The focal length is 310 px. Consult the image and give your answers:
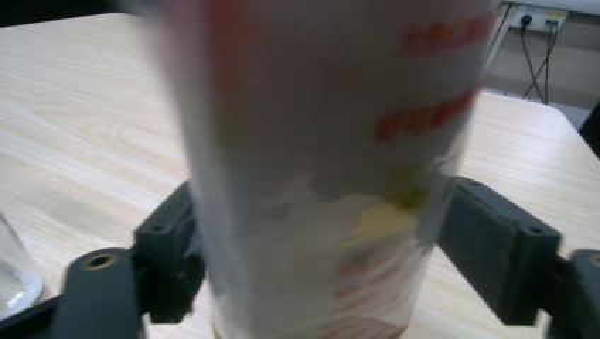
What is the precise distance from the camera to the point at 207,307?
0.156 metres

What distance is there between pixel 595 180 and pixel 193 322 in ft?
1.160

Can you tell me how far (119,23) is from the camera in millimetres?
552

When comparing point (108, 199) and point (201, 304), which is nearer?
point (201, 304)

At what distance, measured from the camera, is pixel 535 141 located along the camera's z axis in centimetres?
32.9

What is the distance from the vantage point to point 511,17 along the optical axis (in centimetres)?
131.7

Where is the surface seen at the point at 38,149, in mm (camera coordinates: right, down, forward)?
(-212, -17, 248)

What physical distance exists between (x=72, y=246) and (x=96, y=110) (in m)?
0.176

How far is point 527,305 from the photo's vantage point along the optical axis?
6.6 cm

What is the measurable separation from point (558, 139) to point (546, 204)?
5.62 inches

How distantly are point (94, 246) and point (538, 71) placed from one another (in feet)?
5.612

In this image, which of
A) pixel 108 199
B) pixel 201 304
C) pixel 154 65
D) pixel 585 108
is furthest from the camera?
pixel 585 108

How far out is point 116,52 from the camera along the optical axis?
1.423 feet

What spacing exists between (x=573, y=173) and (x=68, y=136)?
459mm

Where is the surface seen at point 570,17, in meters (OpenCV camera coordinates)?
(1.073, -0.601, 1.212)

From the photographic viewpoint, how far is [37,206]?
0.199 meters

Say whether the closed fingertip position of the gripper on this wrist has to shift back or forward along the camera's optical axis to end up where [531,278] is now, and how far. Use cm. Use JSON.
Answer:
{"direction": "back", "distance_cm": 4.8}

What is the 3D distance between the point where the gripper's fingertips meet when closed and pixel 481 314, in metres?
0.126

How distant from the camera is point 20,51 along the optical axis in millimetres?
402

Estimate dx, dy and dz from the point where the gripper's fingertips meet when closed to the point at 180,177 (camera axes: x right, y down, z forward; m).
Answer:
(-0.099, -0.001, 0.121)

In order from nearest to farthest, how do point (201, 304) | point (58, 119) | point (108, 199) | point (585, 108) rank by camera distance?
point (201, 304), point (108, 199), point (58, 119), point (585, 108)

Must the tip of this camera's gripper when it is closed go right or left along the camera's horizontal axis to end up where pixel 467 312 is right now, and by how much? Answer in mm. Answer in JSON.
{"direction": "right", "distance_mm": 82}

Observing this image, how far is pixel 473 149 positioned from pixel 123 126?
13.33 inches

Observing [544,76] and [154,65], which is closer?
[154,65]

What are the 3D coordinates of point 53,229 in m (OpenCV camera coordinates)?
(-0.150, 0.037, 0.186)

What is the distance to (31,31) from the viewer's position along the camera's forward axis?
0.466 metres

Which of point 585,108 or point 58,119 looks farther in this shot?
point 585,108
